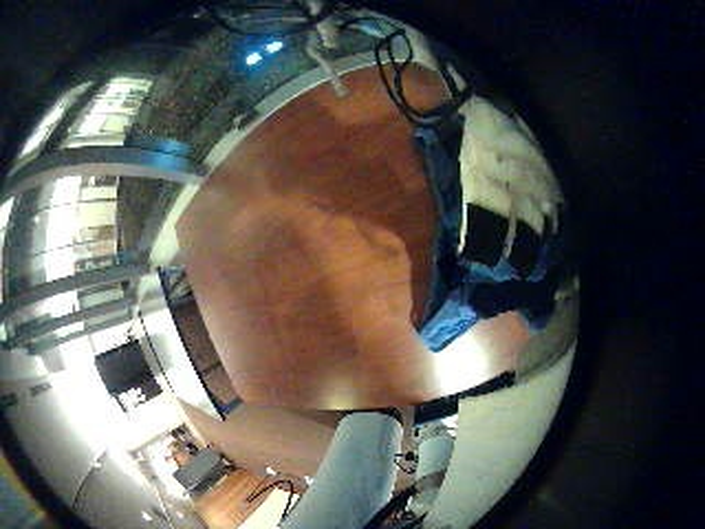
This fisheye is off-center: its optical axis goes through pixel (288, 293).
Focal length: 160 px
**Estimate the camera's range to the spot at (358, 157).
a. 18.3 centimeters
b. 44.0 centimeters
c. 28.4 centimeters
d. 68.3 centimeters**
a. 18.3 centimeters

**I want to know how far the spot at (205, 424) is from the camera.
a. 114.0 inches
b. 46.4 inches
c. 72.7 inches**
a. 114.0 inches

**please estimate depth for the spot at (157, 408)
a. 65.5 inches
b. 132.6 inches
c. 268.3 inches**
b. 132.6 inches

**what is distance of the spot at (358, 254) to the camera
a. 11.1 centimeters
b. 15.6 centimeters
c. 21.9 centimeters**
c. 21.9 centimeters

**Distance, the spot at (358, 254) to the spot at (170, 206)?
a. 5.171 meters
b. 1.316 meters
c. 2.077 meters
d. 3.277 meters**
b. 1.316 meters

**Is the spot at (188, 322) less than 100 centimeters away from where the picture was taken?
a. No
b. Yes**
a. No

